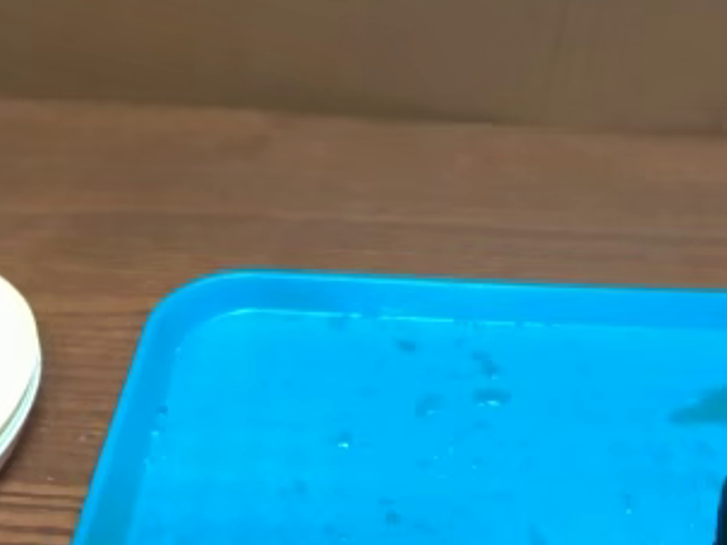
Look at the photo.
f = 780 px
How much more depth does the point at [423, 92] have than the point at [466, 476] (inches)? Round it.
12

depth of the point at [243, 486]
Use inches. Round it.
12

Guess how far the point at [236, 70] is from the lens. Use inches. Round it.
24

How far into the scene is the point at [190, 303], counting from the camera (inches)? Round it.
15

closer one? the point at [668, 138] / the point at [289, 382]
point at [289, 382]

